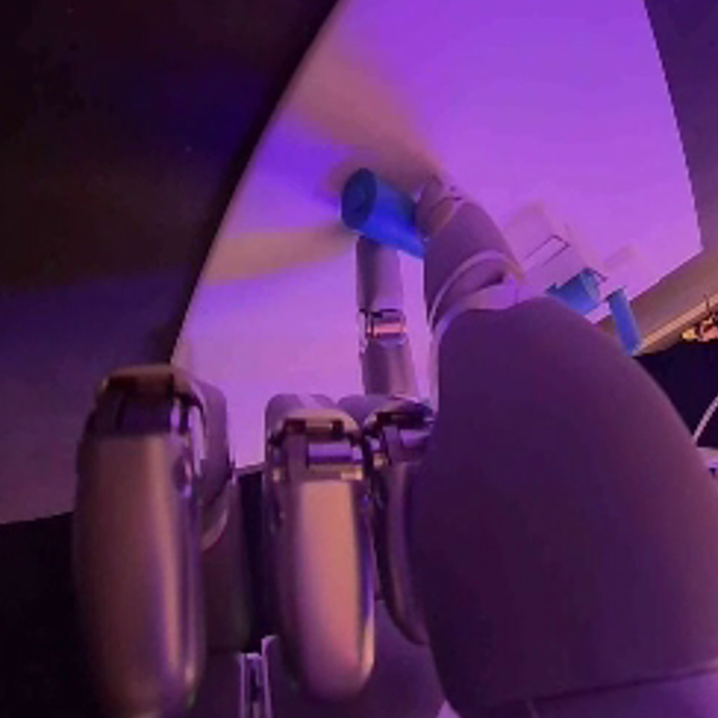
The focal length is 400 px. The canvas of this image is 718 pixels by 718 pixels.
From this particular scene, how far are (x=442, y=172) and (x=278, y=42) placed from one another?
61 mm

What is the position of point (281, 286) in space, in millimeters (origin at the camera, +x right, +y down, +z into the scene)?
(-29, -21, 144)

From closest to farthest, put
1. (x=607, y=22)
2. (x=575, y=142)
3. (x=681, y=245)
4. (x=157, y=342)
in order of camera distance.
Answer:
(x=607, y=22), (x=575, y=142), (x=157, y=342), (x=681, y=245)

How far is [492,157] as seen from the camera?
11.5 cm

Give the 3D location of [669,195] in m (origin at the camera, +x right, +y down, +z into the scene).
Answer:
(0.165, -0.074, 0.162)

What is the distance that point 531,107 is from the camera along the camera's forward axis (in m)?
0.10

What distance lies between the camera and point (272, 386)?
21.8 cm

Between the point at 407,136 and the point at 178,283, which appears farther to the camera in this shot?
the point at 178,283

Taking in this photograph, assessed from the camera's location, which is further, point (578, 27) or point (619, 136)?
point (619, 136)

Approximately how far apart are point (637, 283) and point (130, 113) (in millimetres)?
342

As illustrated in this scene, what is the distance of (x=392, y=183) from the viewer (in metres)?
0.12

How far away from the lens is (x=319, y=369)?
21.9 cm

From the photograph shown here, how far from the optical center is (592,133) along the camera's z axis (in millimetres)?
113

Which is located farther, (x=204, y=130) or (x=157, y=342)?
(x=157, y=342)

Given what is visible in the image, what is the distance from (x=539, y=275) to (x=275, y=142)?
0.424ft

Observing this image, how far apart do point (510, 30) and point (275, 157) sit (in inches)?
2.47

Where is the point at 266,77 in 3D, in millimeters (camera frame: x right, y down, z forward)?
(-23, -49, 81)

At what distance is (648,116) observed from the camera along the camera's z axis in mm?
107

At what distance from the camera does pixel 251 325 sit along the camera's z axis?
0.16m

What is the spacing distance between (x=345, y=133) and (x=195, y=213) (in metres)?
0.05

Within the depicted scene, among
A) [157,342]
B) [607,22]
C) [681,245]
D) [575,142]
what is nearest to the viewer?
[607,22]

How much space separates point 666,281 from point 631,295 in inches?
3.18

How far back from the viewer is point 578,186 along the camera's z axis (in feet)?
0.46
